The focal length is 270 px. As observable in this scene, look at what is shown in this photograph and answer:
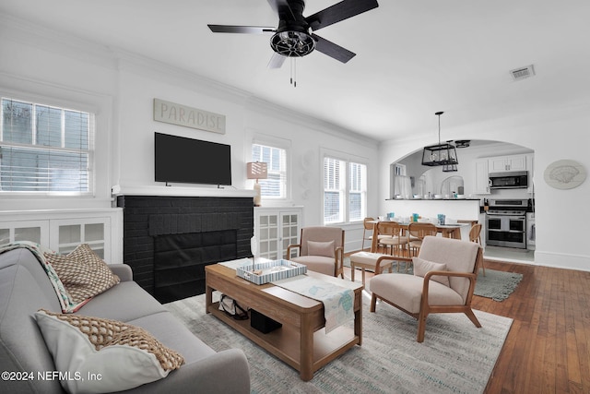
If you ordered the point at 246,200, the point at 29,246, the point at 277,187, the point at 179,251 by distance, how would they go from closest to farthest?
1. the point at 29,246
2. the point at 179,251
3. the point at 246,200
4. the point at 277,187

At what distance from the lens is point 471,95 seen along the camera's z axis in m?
4.36

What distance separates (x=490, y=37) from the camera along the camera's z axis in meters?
2.83

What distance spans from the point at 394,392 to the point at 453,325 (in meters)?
1.29

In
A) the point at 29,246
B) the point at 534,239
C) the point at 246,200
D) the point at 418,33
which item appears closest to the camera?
the point at 29,246

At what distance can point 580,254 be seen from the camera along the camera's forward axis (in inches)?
188

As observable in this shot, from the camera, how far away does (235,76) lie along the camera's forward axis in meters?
3.74

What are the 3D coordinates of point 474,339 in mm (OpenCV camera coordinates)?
(1580, 1251, 2367)

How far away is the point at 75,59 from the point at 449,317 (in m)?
4.87

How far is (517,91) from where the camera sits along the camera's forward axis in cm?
421

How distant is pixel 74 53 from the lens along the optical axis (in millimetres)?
2932

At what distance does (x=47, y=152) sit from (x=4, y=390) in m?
2.99

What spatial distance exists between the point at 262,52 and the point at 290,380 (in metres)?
3.26

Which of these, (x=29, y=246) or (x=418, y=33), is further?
(x=418, y=33)

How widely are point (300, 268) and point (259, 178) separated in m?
2.05

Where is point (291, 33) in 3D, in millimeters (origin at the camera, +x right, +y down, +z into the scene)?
(-25, -1247, 2053)

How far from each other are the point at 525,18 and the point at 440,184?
7489 mm

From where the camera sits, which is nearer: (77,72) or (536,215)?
(77,72)

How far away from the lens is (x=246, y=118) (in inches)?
179

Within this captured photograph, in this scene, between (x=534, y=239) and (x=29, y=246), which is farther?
(x=534, y=239)

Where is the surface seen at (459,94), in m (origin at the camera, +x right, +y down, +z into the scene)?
(2.65, -1.65, 4.33)

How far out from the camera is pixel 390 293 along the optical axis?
8.35 ft

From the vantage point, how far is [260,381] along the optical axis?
5.91 ft
